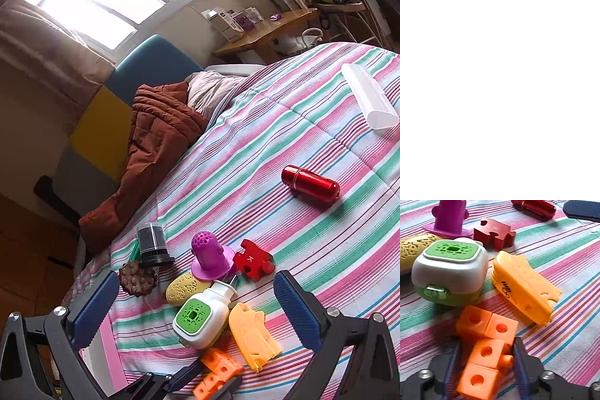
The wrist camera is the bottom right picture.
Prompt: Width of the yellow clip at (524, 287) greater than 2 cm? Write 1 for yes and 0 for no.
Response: 1

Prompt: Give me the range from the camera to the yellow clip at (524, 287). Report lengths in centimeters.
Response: The depth is 13.1 cm.

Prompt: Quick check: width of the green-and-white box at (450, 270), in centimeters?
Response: Somewhere near 4.9 cm.

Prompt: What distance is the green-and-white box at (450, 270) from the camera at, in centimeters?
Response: I'd estimate 10.5 cm.

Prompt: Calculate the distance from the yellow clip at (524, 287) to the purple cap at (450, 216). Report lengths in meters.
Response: ~0.108 m

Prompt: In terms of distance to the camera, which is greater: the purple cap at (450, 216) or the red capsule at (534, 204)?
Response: the red capsule

